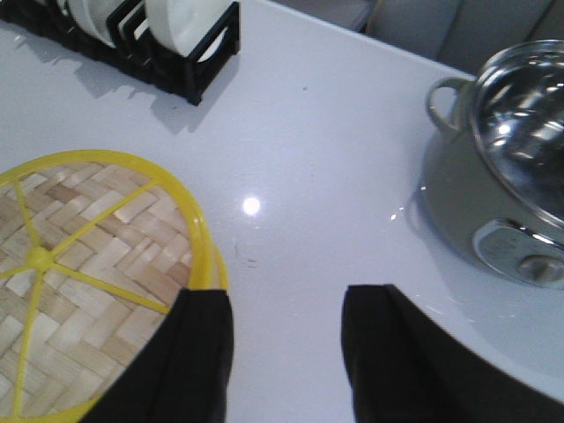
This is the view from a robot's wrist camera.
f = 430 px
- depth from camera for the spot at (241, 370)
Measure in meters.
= 0.430
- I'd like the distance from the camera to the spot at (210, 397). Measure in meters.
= 0.075
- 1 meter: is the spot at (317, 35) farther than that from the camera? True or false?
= False.
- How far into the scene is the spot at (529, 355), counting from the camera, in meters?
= 0.459
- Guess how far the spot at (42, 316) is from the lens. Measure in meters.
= 0.285
